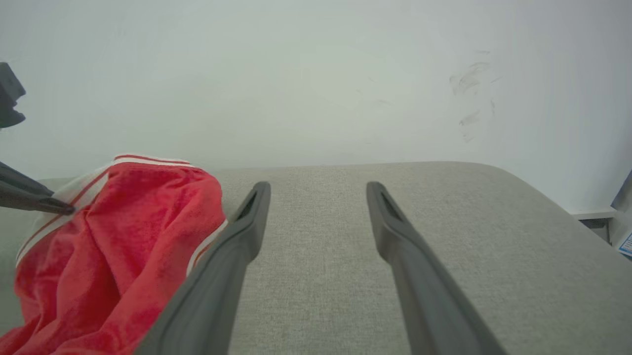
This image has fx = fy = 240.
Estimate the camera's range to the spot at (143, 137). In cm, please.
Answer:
59.5
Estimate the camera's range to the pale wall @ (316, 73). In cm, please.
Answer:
51.6
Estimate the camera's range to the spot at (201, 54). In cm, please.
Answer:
50.4
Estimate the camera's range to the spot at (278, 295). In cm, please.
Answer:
20.2
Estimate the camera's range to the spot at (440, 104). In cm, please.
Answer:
53.8
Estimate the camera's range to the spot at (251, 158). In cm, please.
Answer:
61.3
